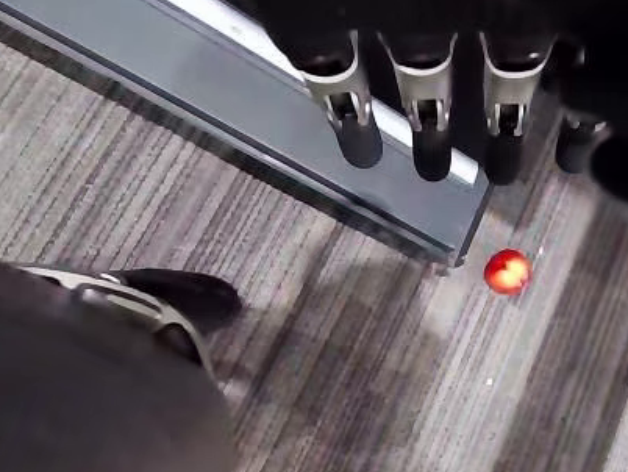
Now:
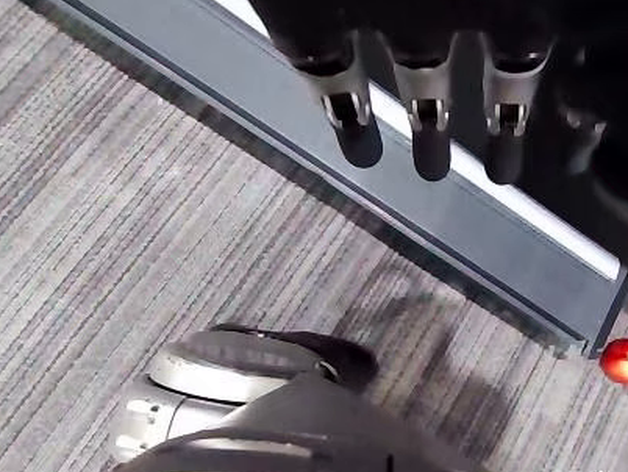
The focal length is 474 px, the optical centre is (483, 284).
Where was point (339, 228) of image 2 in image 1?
[179, 152]
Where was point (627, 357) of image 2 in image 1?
[506, 266]
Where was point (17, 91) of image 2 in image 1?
out of view
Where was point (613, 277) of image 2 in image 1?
[471, 181]
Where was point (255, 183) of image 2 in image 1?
[68, 105]
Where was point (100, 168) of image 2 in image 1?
out of view
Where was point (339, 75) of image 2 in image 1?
on the gripper
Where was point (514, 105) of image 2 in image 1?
on the gripper
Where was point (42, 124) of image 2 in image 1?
out of view
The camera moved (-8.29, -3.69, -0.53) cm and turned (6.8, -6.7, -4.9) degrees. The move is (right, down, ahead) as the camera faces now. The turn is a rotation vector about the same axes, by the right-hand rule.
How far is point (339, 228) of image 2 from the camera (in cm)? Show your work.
In image 1: (179, 152)
Lens distortion: small
Corrected for the turn = (179, 152) rotated by (-6.8, 6.7, 4.9) degrees = (268, 196)
Shift in x = 268 - 339 = -71 px
Pixels from centre = 268 - 483 = -215 px
Depth = (focal length * move right - pixels from centre * move ahead) / shift = (474 * (-8.29) - (-215) * (-0.53)) / (-71) = (-3929.46 - 113.95) / (-71) = -4043.41 / (-71) = 56.9 cm
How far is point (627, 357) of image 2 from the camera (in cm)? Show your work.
In image 1: (506, 266)
Lens distortion: small
Corrected for the turn = (506, 266) rotated by (-6.8, 6.7, 4.9) degrees = (561, 327)
Shift in x = 561 - 627 = -66 px
Pixels from centre = 561 - 483 = 78 px
Depth = (focal length * move right - pixels from centre * move ahead) / shift = (474 * (-8.29) - 78 * (-0.53)) / (-66) = (-3929.46 - (-41.34)) / (-66) = -3888.12 / (-66) = 58.9 cm
